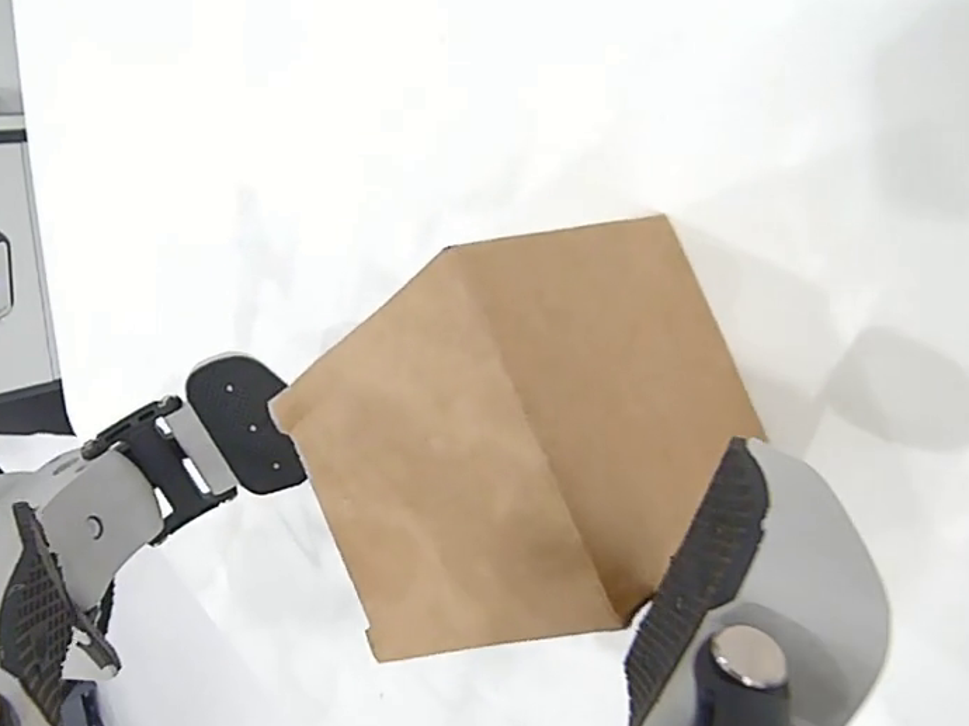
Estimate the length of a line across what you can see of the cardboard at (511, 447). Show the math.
Physical span ~ 11.3 cm
Edge pixels: (329, 524), (730, 355)
Span in the image = sqrt((730 - 329)**2 + (524 - 355)**2) = 435 px
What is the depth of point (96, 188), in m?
0.449
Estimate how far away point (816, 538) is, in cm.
8.3
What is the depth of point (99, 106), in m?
0.410
